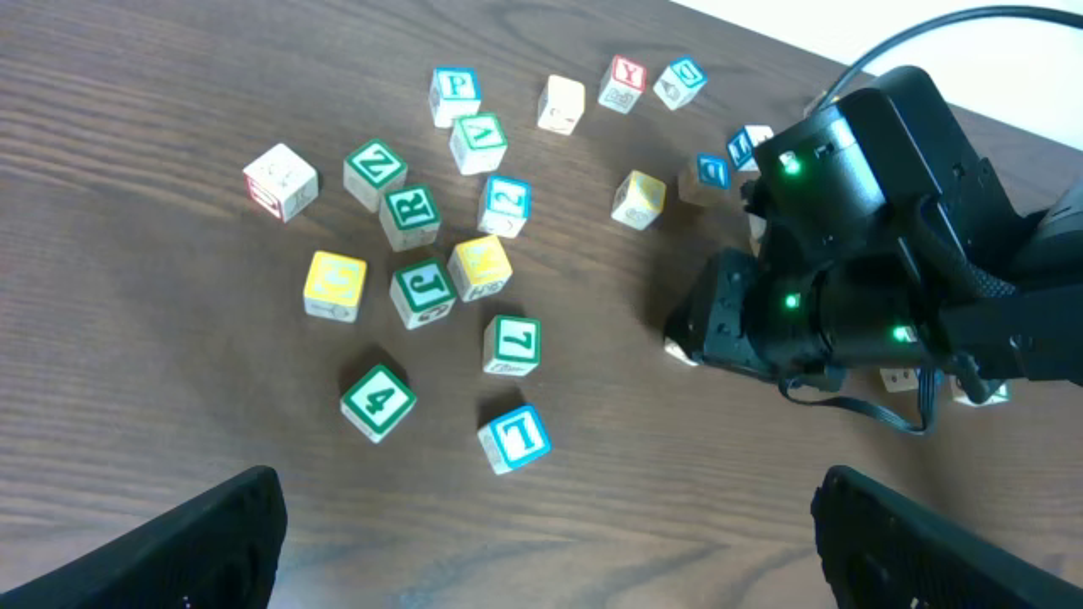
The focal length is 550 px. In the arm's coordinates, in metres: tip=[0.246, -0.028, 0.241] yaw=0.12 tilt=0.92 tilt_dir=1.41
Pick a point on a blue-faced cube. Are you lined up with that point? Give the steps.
Blue-faced cube: at (505, 202)
Where the gripper would land if lowered vertically: (390, 532)
Gap right in the picture ≈ 0.048 m
Gap up in the picture ≈ 0.212 m
Picture right, in the arm's axes = (cos(yaw), sin(yaw)) = (cos(0.12), sin(0.12)) = (0.993, 0.120)
Picture up, in the arm's axes = (-sin(yaw), cos(yaw)) = (-0.120, 0.993)
Move = gap right × picture right + gap up × picture up = 0.048 × (0.993, 0.120) + 0.212 × (-0.120, 0.993) = (0.022, 0.216) m
Goal = tip + move = (0.246, -0.028) + (0.022, 0.216) = (0.268, 0.188) m
Length of the move = √(0.022² + 0.216²) = 0.217 m
Lined up (within 0.02 m)? 0.217 ≥ 0.02, so no
